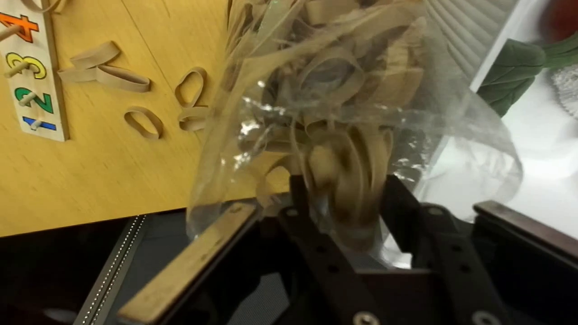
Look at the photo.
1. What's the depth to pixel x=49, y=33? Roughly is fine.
34 cm
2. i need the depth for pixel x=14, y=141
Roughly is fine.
45 cm
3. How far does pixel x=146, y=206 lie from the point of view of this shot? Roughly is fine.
53 cm
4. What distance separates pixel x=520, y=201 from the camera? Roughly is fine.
42 cm
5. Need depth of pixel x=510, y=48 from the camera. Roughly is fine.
27 cm
